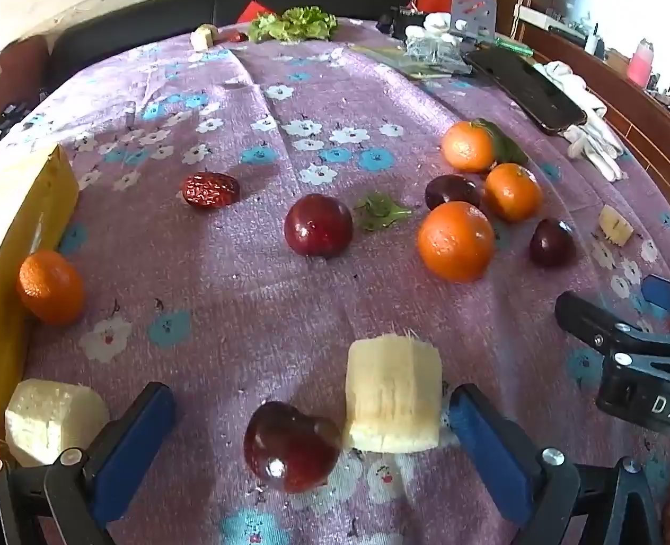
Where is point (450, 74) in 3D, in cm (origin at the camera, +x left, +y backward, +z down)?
(-13.5, -30.8, -22.8)

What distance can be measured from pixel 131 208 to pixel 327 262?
12.1 cm

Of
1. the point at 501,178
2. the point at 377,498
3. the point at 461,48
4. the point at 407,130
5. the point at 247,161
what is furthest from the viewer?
the point at 461,48

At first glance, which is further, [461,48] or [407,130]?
[461,48]

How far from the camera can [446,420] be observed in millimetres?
105

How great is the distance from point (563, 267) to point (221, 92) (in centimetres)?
29.4

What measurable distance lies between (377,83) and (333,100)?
0.060 m

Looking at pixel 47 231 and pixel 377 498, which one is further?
pixel 47 231

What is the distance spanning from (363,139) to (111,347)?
0.192 metres

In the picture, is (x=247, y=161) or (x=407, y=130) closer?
(x=247, y=161)

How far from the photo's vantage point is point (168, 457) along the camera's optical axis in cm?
9.0

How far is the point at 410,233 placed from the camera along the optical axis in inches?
6.27

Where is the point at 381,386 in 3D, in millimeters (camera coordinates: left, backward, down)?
(-14, -88, 32)

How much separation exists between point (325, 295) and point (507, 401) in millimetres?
87

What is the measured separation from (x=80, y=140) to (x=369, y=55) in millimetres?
312

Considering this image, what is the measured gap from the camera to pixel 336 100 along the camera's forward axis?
24.3 cm

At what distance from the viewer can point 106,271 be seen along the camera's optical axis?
13.5 cm

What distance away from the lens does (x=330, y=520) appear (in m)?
0.082

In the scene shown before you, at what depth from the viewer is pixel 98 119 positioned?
23.8 cm

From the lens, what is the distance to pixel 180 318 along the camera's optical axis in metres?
0.124

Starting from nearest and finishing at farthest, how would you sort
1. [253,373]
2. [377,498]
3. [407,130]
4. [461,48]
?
[377,498], [253,373], [407,130], [461,48]

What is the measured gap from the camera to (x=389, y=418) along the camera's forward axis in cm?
8.2

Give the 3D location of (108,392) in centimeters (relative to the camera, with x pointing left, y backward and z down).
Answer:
(9.0, -10.0, 4.7)
